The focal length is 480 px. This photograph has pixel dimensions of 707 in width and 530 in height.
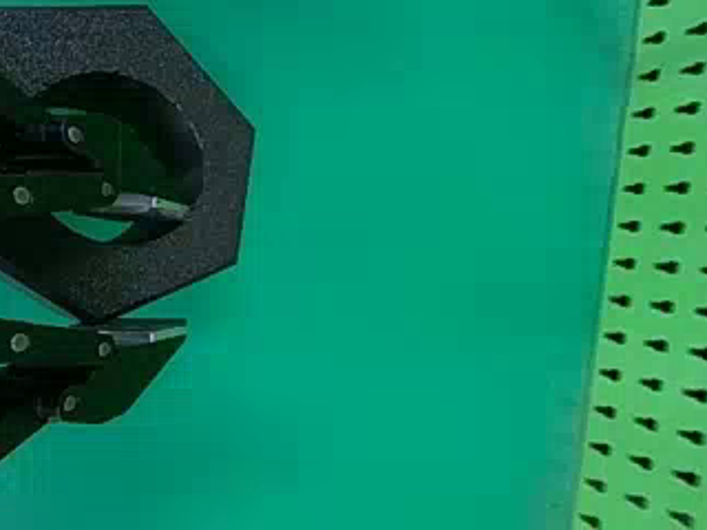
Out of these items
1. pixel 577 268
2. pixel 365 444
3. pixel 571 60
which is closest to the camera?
pixel 365 444

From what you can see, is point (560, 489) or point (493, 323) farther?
point (560, 489)

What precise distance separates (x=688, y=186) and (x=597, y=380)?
277mm

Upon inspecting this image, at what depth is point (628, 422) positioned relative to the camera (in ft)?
1.948

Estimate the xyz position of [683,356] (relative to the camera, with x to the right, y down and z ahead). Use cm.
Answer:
(40.3, 11.2, 55.5)

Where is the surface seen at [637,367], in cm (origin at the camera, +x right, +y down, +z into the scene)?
(36.7, 13.3, 59.2)

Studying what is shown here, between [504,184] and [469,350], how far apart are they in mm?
189

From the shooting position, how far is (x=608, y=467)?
0.608 metres

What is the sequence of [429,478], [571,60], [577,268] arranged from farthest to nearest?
[577,268] > [571,60] > [429,478]

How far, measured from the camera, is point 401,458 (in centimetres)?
49.3

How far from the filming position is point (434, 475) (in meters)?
0.516

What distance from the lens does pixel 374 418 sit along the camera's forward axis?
1.552ft

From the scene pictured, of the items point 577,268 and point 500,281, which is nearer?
point 500,281

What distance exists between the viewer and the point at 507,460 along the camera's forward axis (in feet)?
1.870

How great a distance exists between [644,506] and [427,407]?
336mm

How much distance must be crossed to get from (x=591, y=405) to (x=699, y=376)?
0.139 metres

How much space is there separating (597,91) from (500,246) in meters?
0.248

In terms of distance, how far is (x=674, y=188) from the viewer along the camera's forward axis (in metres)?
0.584

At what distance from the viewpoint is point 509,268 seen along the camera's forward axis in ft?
1.773

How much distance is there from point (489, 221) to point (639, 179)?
0.827ft

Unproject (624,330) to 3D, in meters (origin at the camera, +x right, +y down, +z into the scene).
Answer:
(0.358, 0.086, 0.608)

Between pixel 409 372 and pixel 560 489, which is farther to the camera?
pixel 560 489

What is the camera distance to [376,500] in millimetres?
485
